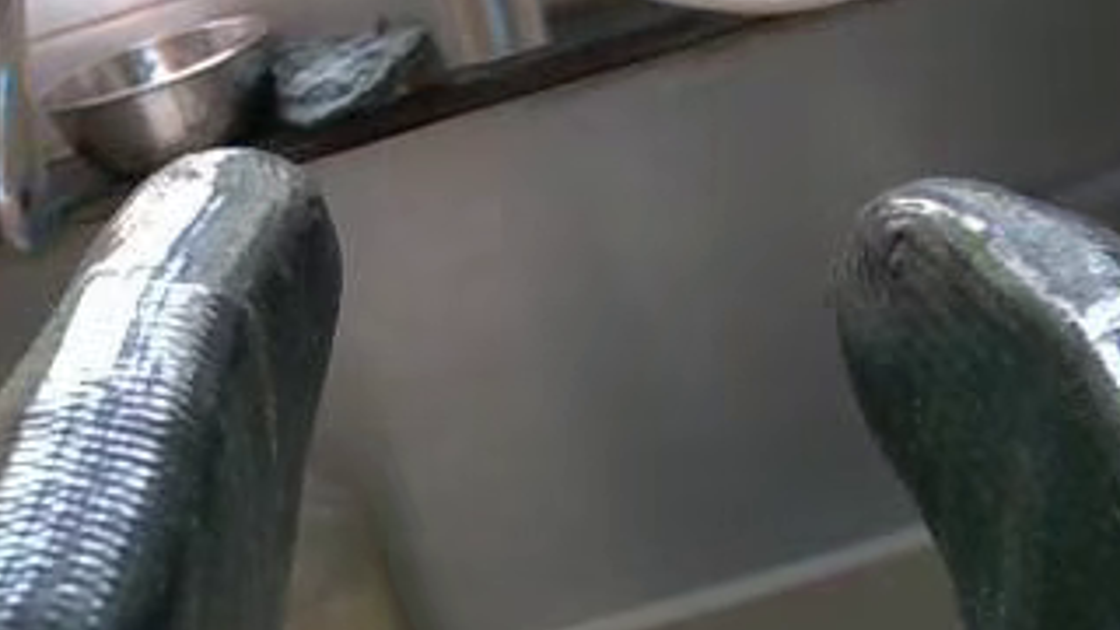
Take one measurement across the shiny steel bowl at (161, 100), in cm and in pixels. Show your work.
Real size ≈ 7.3 cm
Edges: (69, 138), (267, 58)
Size in the image = √((267 - 69)² + (138 - 58)²) = 214 px
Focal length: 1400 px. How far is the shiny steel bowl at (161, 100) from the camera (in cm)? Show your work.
Distance from the camera = focal length · real size / size in the image = 1400 · 7.3 / 214 = 47.8 cm
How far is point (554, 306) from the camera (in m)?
0.51
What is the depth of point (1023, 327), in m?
0.08
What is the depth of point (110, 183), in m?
0.48
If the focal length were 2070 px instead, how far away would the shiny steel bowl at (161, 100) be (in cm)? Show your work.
Distance from the camera = focal length · real size / size in the image = 2070 · 7.3 / 214 = 70.6 cm
